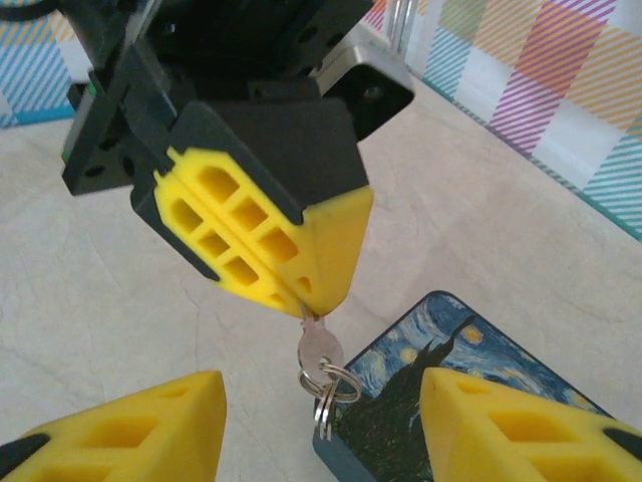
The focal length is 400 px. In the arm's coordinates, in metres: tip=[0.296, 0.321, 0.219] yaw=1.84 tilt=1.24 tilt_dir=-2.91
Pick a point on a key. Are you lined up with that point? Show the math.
Key: pixel (319, 346)
Going straight down, the gripper lands: below the picture
Gap right in the picture ≈ 0.002 m
Gap up in the picture ≈ 0.022 m
Picture right, in the arm's axes = (cos(yaw), sin(yaw)) = (cos(1.84), sin(1.84)) = (-0.266, 0.964)
Picture up, in the arm's axes = (-sin(yaw), cos(yaw)) = (-0.964, -0.266)
Move = gap right · picture right + gap up · picture up = 0.002 · (-0.266, 0.964) + 0.022 · (-0.964, -0.266) = (-0.022, -0.004) m
Goal = tip + move = (0.296, 0.321) + (-0.022, -0.004) = (0.274, 0.317) m
Length of the move = √((-0.022)² + (-0.004)²) = 0.022 m
Lined up (within 0.02 m)? 0.022 ≥ 0.02, so no
